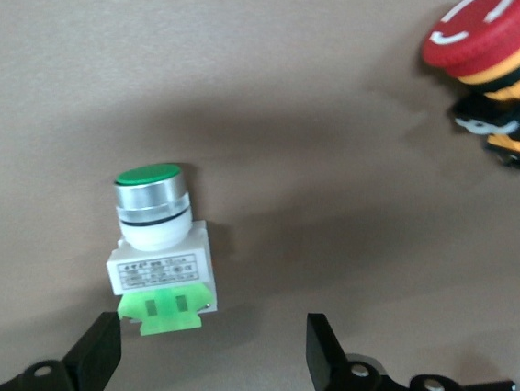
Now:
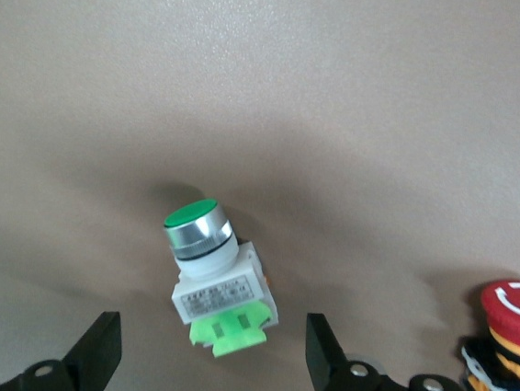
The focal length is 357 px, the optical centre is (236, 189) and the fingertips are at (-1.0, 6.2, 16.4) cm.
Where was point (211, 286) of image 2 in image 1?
[154, 259]
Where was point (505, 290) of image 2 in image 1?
[440, 29]
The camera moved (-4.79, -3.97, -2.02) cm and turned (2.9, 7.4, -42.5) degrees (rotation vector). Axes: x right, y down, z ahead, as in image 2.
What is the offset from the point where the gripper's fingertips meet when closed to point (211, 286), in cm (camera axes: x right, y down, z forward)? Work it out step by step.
Same point in image 1: (154, 259)
Lens distortion: small
With the camera's turn undone = (154, 259) rotated by (-2.9, -7.4, 42.5) degrees = (73, 185)
Shift in x = 73 − 211 = -138 px
Pixels from centre = 73 − 236 = -163 px
Depth = (focal length × move right − pixels from centre × move ahead) / shift = (357 × (-4.79) − (-163) × (-2.02)) / (-138) = (-1710.03 − 329.26) / (-138) = -2039.29 / (-138) = 14.8 cm
Right of the camera = (x − centre x) × depth / focal length = (211 − 236) × 14.8 / 357 = -1.0 cm
Down from the camera = (y − centre y) × depth / focal length = (286 − 189) × 14.8 / 357 = 4.0 cm
From the fingertips = (right, down, depth) − fingertips = (-1.0, 4.0, 14.8) − (-1.0, 6.2, 16.4) = (0.0, -2.2, -1.6) cm
Between the fingers? no
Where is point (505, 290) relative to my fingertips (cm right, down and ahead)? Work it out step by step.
Same point in image 1: (440, 29)
Lens distortion: small
With the camera's turn undone = (440, 29) rotated by (-2.9, -7.4, 42.5) degrees = (427, 208)
Shift in y = 208 − 290 = -82 px
Pixels from centre = 208 − 189 = 19 px
Depth = (focal length × move down − pixels from centre × move ahead) / shift = (357 × (-3.97) − 19 × (-2.02)) / (-82) = (-1417.29 − (-38.38)) / (-82) = -1378.91 / (-82) = 16.8 cm
Right of the camera = (x − centre x) × depth / focal length = (505 − 236) × 16.8 / 357 = 12.7 cm
Down from the camera = (y − centre y) × depth / focal length = (290 − 189) × 16.8 / 357 = 4.8 cm
From the fingertips = (right, down, depth) − fingertips = (12.7, 4.8, 16.8) − (-1.0, 6.2, 16.4) = (13.7, -1.4, 0.4) cm
Between the fingers? no
